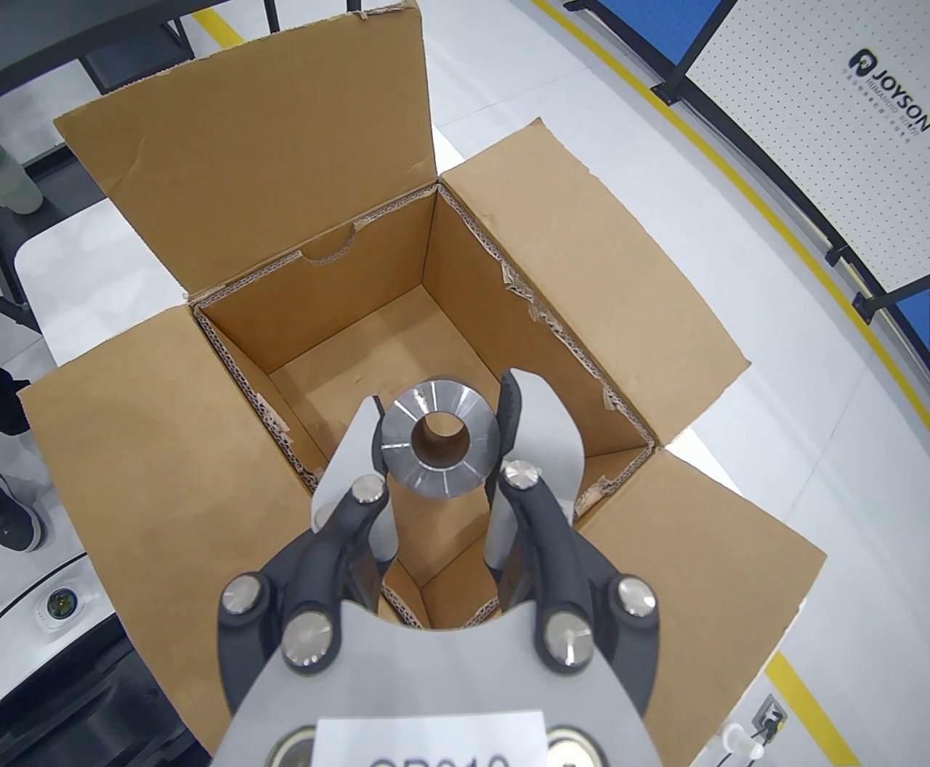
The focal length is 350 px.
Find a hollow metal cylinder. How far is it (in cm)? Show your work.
Pixel: (398, 437)
Edges: (409, 489), (471, 389)
Apparent span = √((471 - 409)² + (489 - 389)²) = 118 px
Real span ≈ 3.7 cm
Depth = focal length × real span / apparent span = 350 × 3.7 / 118 = 11.0 cm
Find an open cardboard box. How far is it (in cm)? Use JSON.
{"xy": [348, 290], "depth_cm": 36.0}
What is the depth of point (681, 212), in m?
1.55
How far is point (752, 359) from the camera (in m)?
1.40
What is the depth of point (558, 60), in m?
1.68
